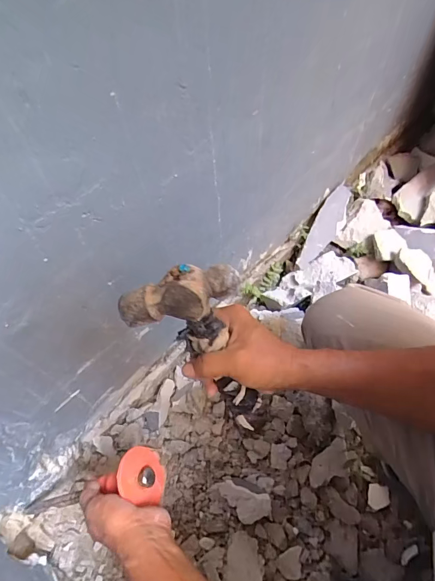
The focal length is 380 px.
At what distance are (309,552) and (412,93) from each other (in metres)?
1.06

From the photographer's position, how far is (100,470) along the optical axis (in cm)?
67.1

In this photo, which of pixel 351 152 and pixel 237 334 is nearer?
pixel 237 334

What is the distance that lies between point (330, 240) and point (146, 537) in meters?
0.72

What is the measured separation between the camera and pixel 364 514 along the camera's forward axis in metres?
0.69

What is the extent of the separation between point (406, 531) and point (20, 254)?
0.77m

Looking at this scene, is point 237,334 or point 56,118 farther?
point 237,334

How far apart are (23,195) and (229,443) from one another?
59.0 cm

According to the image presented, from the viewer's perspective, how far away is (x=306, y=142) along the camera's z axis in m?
0.69

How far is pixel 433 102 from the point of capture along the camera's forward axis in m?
1.09

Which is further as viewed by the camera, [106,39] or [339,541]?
[339,541]

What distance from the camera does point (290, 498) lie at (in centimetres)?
68.7

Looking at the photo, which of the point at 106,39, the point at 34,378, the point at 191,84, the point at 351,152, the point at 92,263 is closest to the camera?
the point at 106,39

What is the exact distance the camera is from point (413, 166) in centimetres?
108.2

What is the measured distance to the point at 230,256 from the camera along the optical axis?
0.72m

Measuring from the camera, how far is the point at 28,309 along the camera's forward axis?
400 mm

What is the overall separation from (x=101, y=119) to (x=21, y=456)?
0.46m

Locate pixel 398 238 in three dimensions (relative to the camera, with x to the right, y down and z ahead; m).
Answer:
(0.431, -0.124, 0.895)

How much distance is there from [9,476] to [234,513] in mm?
373

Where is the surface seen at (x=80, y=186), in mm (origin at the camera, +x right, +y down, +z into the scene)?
(-131, -99, 358)

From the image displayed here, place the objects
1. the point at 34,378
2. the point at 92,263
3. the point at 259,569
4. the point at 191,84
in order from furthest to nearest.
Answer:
the point at 259,569 → the point at 34,378 → the point at 92,263 → the point at 191,84

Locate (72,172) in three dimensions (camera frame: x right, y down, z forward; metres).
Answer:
(-0.132, -0.107, 0.342)

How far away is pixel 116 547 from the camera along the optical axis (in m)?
0.40
